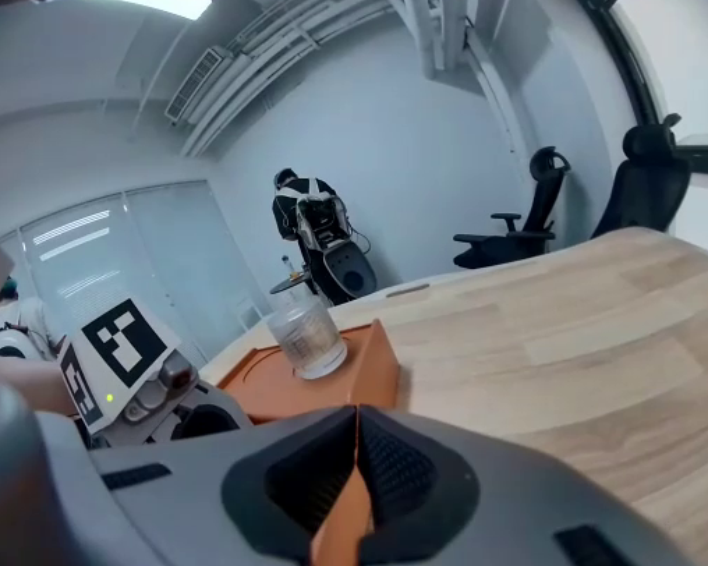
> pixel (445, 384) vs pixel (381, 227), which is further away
Pixel (381, 227)
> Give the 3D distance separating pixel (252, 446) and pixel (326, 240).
Approx. 152 centimetres
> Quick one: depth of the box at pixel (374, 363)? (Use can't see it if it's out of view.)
Approx. 21 centimetres
